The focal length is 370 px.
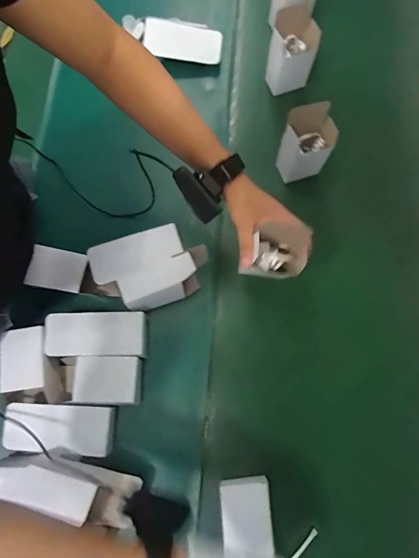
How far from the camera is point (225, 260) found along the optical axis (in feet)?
2.01

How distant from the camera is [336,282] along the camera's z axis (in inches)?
22.87

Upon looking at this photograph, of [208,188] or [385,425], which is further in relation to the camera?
[385,425]

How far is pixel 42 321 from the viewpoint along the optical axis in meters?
0.56

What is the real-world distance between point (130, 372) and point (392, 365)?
0.38 meters

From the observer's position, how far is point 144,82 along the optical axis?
418 millimetres

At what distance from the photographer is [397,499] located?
1.642ft

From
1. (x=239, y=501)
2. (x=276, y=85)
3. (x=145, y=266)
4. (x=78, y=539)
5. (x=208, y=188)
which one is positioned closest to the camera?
(x=78, y=539)

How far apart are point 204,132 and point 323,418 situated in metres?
0.43

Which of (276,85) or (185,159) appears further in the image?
(276,85)

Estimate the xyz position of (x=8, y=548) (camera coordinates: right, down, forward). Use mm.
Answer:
(-168, 224, 311)

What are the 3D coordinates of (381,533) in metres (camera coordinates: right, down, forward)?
(0.224, 0.331, 0.487)

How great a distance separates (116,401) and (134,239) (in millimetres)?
244

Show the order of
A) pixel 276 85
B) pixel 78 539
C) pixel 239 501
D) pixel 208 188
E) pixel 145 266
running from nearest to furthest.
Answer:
pixel 78 539 → pixel 208 188 → pixel 239 501 → pixel 145 266 → pixel 276 85

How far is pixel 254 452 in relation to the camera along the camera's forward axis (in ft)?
1.77

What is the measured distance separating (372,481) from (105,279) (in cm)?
47.6

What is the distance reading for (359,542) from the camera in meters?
0.48

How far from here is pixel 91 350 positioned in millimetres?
545

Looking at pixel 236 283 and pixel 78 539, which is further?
pixel 236 283

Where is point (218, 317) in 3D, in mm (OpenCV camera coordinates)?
(14, 61, 604)

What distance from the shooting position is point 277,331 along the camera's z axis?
1.960 feet

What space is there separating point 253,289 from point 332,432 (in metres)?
0.24

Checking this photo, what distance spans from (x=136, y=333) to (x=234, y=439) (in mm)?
211
